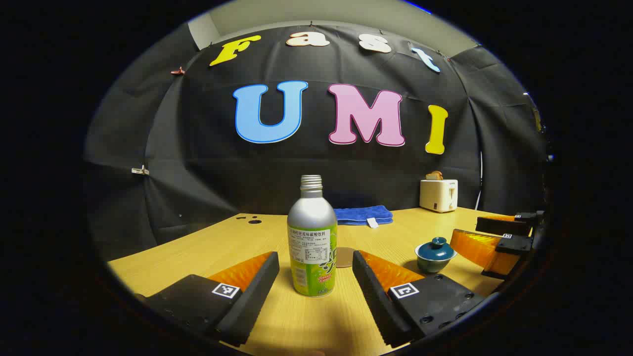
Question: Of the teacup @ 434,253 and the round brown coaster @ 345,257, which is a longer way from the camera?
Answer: round brown coaster

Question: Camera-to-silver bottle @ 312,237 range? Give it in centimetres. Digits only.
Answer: 16.4

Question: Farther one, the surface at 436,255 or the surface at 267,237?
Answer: surface at 267,237

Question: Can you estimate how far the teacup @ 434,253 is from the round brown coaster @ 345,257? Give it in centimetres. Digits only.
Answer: 18.8

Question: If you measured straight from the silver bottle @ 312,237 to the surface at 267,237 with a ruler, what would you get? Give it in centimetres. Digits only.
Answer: 32.5

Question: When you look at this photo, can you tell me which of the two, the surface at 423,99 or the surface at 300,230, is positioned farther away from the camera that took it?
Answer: surface at 423,99

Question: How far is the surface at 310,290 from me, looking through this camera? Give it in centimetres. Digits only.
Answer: 17.4

